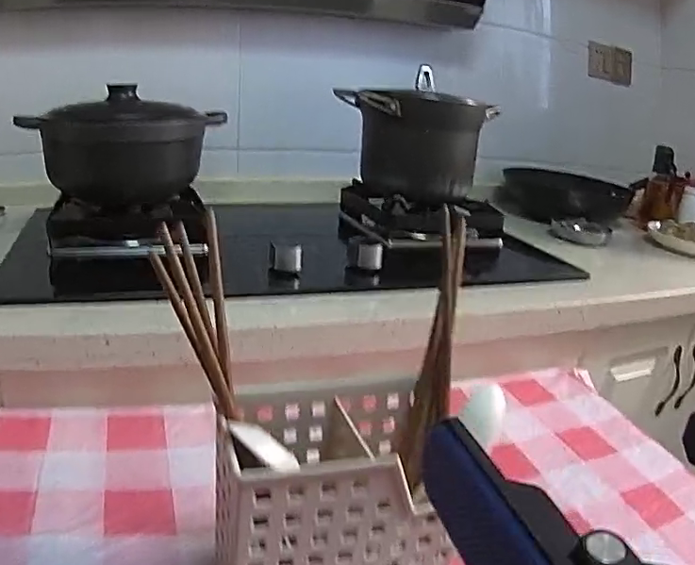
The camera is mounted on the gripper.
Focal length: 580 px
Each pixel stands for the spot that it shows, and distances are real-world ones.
(1) Pixel (515,322) is how far from pixel (640,216)?
Solution: 73.0 cm
(2) Pixel (455,169) is how far from pixel (513,199)?
Solution: 48.0 cm
(3) Pixel (338,182) is how far from pixel (206,106)?
Solution: 30.6 cm
(4) Which one is closer to the lens, pixel (455,169) or pixel (338,182), in this image?
Solution: Pixel (455,169)
